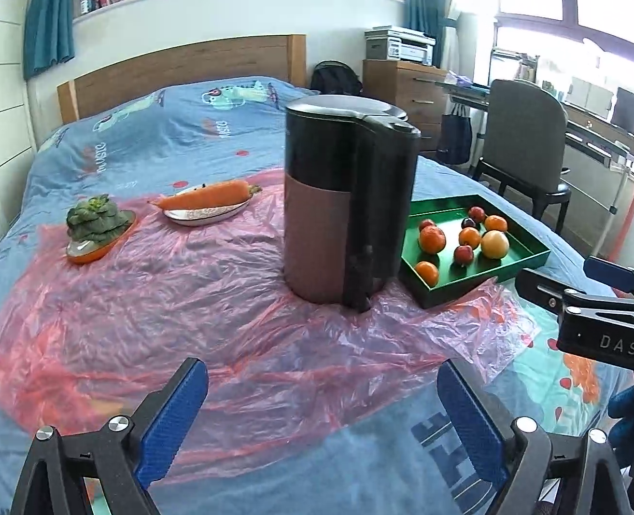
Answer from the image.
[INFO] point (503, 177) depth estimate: 111.4 centimetres.
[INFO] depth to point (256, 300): 36.5 centimetres.
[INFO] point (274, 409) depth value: 24.9 centimetres.
